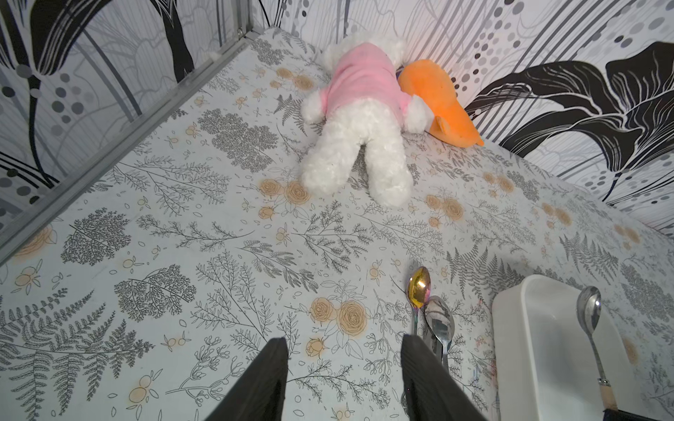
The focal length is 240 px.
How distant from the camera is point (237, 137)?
366 mm

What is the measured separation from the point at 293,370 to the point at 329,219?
0.589 feet

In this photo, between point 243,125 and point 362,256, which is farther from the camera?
point 243,125

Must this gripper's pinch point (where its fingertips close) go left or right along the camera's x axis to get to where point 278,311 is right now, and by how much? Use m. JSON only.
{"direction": "left", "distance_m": 0.074}

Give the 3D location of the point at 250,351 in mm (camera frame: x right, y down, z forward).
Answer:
(-98, 141, 255)

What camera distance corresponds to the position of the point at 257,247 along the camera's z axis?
30.4cm

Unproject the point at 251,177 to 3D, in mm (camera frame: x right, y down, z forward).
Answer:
(-130, -47, 344)

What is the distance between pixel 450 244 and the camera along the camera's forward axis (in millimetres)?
393

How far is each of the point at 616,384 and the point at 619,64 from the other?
47.5 centimetres

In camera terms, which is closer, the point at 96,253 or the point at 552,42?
the point at 96,253

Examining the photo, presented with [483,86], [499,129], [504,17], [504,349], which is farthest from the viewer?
[499,129]

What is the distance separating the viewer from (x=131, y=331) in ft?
0.772

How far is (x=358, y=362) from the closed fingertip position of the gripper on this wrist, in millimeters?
219

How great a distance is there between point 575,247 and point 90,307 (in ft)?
2.491

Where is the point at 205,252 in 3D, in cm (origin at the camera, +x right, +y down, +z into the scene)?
(-16.3, 4.6, 28.4)

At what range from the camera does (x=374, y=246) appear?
13.84 inches

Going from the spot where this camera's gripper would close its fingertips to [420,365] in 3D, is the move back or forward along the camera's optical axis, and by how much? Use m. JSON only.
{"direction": "back", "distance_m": 0.020}

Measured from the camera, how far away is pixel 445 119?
447mm

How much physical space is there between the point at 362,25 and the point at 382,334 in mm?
518

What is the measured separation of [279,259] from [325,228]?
7.7 centimetres

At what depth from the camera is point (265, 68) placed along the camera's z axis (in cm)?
44.9

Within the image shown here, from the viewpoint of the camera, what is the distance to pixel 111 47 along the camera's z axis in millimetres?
310

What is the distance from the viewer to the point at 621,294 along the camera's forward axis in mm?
455

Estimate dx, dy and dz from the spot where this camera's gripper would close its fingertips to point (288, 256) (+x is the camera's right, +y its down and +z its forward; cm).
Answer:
(-7.0, 0.4, 21.5)

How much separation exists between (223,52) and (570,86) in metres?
0.682

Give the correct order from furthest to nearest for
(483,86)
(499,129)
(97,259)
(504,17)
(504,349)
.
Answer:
(499,129), (483,86), (504,17), (504,349), (97,259)

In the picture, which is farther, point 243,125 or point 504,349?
point 243,125
